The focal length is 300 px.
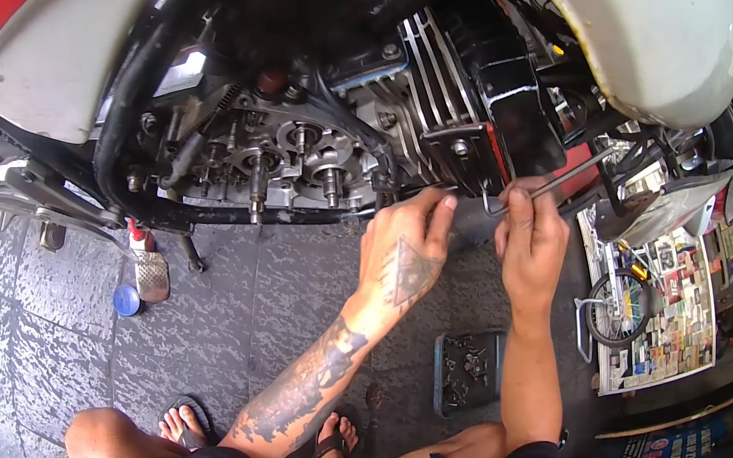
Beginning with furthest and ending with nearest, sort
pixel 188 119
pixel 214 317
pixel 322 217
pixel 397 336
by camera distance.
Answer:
1. pixel 397 336
2. pixel 214 317
3. pixel 322 217
4. pixel 188 119

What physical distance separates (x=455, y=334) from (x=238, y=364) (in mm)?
634

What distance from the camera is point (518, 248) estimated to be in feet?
0.73

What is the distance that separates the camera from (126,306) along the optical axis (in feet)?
1.31

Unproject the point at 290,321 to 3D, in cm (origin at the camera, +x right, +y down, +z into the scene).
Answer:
(-16.6, 20.7, 61.9)

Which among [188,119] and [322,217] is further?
[322,217]

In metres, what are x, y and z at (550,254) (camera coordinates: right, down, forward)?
(0.150, 0.023, 0.207)

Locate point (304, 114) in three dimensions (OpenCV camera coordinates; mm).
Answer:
(-44, -81, 196)

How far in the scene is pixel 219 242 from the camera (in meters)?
0.59

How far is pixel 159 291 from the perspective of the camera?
26.1cm

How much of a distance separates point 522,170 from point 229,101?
245 millimetres

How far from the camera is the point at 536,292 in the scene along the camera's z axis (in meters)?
0.22

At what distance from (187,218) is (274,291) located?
1.173ft

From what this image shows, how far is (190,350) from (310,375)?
409 mm

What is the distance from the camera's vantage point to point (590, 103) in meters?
0.29

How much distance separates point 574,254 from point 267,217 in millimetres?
2054

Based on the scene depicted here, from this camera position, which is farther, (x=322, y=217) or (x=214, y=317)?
(x=214, y=317)

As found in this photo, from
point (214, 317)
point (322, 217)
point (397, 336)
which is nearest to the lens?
point (322, 217)

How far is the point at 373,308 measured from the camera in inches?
9.16

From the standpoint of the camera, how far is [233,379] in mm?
509

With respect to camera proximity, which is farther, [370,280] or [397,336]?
[397,336]

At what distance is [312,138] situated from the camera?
249mm

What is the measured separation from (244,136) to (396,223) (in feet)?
0.51
